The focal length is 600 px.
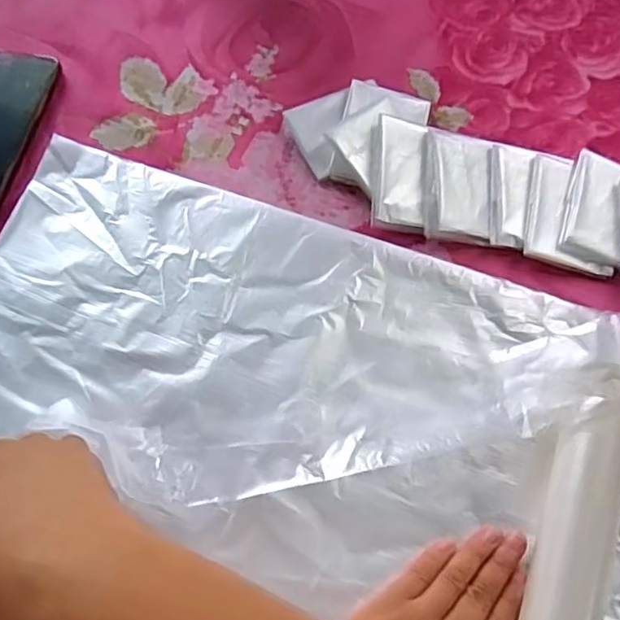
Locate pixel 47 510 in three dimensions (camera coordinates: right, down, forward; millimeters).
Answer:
(-96, 73, 208)

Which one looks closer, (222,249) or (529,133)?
(222,249)

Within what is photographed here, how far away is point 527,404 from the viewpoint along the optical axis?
1.247 feet

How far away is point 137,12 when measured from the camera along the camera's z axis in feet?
1.726

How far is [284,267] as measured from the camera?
0.429 m

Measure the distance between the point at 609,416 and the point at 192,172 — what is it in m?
0.328

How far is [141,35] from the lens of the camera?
0.516m

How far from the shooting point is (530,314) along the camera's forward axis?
424 millimetres

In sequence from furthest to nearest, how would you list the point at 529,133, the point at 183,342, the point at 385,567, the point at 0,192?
the point at 529,133 > the point at 0,192 > the point at 183,342 > the point at 385,567

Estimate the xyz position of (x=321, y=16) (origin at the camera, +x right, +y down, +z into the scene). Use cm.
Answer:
(0.8, -24.7, 53.0)

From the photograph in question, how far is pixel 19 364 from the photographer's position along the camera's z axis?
1.281 feet

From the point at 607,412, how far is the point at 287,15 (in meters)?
0.401

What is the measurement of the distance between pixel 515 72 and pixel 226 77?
0.770ft

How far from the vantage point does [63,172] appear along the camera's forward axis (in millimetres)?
451

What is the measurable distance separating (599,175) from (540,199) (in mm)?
48

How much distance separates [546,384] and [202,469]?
0.220m

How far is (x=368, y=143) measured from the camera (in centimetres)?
46.0

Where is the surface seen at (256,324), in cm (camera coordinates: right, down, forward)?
(-3.7, 1.0, 41.0)

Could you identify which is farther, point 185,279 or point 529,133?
point 529,133

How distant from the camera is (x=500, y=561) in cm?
35.1

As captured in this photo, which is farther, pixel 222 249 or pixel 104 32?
pixel 104 32

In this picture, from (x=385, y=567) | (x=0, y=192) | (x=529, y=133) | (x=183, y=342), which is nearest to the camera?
(x=385, y=567)

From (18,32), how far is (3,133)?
109 millimetres
